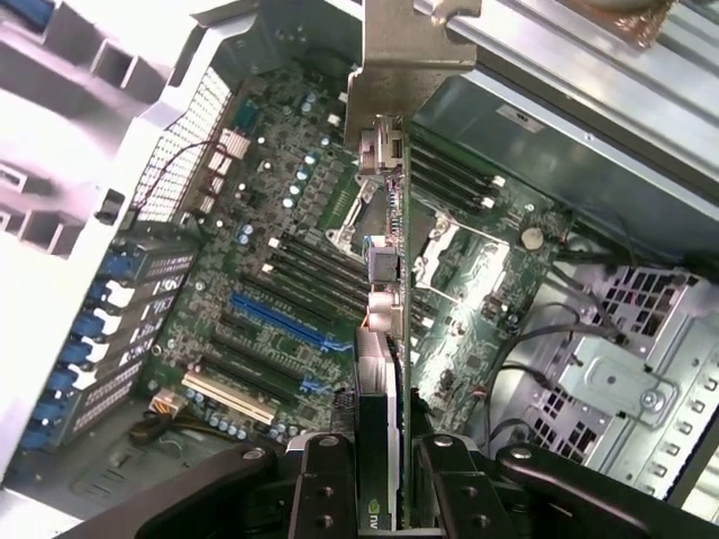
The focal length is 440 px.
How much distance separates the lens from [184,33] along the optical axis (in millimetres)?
242

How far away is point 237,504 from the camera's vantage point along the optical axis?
0.301ft

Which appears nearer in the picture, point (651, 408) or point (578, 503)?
point (578, 503)

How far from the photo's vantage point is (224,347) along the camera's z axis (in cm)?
39.1

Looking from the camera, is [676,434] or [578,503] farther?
[676,434]

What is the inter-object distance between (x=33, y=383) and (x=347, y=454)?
22.6 centimetres

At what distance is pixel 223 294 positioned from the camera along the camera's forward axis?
390 mm

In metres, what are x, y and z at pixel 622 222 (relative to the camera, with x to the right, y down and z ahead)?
(0.217, -0.042, 0.359)

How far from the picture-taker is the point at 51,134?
38.6 cm

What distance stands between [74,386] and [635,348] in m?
0.40

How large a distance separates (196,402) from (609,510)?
37.8 cm

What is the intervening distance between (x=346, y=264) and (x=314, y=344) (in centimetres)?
7.7

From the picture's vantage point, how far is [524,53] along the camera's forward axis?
396 millimetres

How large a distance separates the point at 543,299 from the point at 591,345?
8.9 centimetres

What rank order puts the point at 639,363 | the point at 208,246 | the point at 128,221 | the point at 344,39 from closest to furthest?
the point at 128,221, the point at 344,39, the point at 639,363, the point at 208,246

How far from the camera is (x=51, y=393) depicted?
0.913 feet

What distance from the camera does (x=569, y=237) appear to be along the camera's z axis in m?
0.41

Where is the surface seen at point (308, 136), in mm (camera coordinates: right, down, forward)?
(-43, -119, 379)

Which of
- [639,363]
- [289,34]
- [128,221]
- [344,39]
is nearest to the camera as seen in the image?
[128,221]

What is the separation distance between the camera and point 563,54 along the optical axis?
39.9 cm

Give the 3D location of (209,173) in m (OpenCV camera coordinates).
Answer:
(-0.123, -0.083, 0.363)

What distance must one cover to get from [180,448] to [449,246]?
0.923 feet

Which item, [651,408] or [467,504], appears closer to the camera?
[467,504]
